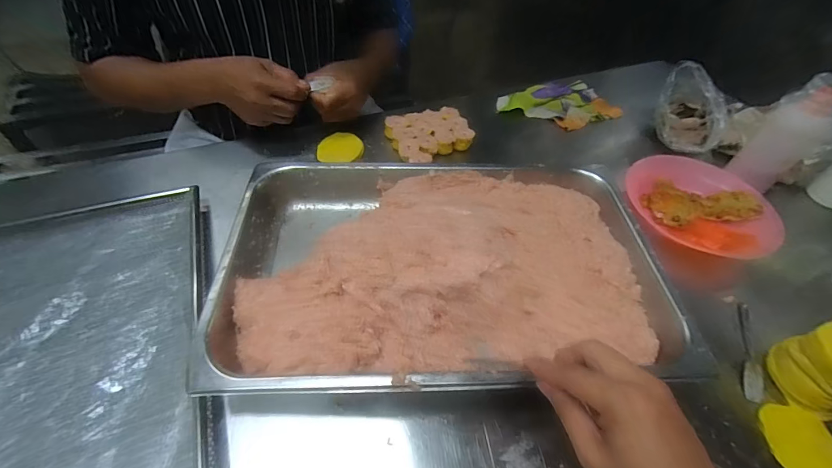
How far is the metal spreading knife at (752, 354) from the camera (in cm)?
44.6
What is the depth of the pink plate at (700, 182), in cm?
58.1
